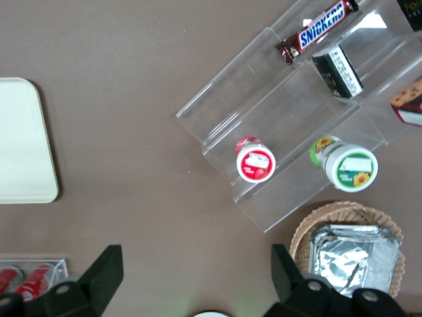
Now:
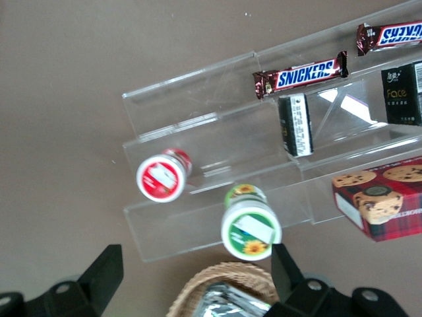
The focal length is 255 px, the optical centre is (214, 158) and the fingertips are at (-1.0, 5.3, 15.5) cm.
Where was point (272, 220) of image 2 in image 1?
[366, 153]
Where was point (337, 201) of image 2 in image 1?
[403, 117]
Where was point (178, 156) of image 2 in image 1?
[253, 141]
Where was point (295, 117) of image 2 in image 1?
[339, 67]
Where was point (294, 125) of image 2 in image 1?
[340, 73]
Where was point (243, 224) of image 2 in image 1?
[346, 166]
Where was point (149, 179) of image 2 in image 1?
[248, 168]
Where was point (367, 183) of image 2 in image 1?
out of view
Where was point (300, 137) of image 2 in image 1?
[348, 80]
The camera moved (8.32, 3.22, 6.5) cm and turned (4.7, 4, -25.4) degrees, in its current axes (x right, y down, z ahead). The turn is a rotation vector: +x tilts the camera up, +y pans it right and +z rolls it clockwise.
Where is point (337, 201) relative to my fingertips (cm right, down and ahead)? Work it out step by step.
Same point in image 1: (403, 117)
Lens distortion: small
Without the rotation = (403, 117) rotated by (-4.7, -4, 25.4) degrees = (373, 216)
Disparity in x = 373 − 337 = 36 px
Pixels from centre = 373 − 214 = 159 px
Depth = (focal length × move right − pixels from centre × move ahead) / disparity = (255 × 8.32 − 159 × 6.5) / 36 = (2121.6 − 1033.5) / 36 = 1088.1 / 36 = 30.2 cm
Right of the camera ≈ 14.8 cm
Down from the camera ≈ 5.1 cm
From the fingertips = (right, down, depth) − fingertips = (14.8, 5.1, 30.2) − (-1.0, 5.3, 15.5) = (15.8, -0.2, 14.7) cm
Between the fingers? no
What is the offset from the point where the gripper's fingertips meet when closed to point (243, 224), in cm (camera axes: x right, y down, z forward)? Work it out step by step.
Same point in image 1: (346, 166)
Lens distortion: small
Without the rotation = (346, 166) rotated by (-4.7, -4, 25.4) degrees = (306, 237)
Disparity in x = 306 − 243 = 63 px
Pixels from centre = 306 − 214 = 92 px
Depth = (focal length × move right − pixels from centre × move ahead) / disparity = (255 × 8.32 − 92 × 6.5) / 63 = (2121.6 − 598) / 63 = 1523.6 / 63 = 24.2 cm
Right of the camera = (x − centre x) × depth / focal length = (243 − 214) × 24.2 / 255 = 2.8 cm
Down from the camera = (y − centre y) × depth / focal length = (224 − 158) × 24.2 / 255 = 6.3 cm
From the fingertips = (right, down, depth) − fingertips = (2.8, 6.3, 24.2) − (-1.0, 5.3, 15.5) = (3.8, 1.0, 8.7) cm
Between the fingers? no
